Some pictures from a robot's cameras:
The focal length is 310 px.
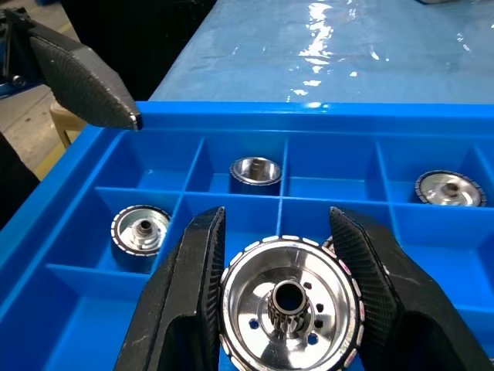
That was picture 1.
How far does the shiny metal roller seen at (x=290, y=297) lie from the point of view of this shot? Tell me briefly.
Depth: 3.1 in.
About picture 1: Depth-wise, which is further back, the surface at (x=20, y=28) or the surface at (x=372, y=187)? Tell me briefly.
It's the surface at (x=372, y=187).
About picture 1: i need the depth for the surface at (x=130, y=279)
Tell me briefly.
Its depth is about 5.5 in.
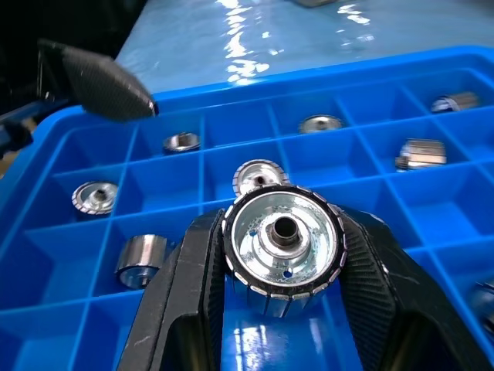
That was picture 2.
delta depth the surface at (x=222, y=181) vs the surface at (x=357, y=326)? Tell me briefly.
Roughly 5.6 in farther from the camera.
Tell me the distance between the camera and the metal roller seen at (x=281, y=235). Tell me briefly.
It's 3.1 in away.
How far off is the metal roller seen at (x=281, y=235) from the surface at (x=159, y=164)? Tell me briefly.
Roughly 5.8 in in a straight line.
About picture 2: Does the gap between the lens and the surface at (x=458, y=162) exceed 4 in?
yep
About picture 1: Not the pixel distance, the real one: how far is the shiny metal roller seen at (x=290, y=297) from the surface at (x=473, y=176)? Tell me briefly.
It's about 6.2 in.
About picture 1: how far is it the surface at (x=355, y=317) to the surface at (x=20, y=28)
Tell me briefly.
About 6.0 in, straight-line.
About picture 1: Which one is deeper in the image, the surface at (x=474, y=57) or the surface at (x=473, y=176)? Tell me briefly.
I'd go with the surface at (x=474, y=57).
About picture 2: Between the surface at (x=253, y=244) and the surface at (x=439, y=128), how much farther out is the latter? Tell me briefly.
The gap is 4.6 in.
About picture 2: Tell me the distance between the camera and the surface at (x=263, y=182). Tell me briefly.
Approximately 7.7 in.
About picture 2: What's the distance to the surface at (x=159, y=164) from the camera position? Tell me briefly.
That's 8.2 in.
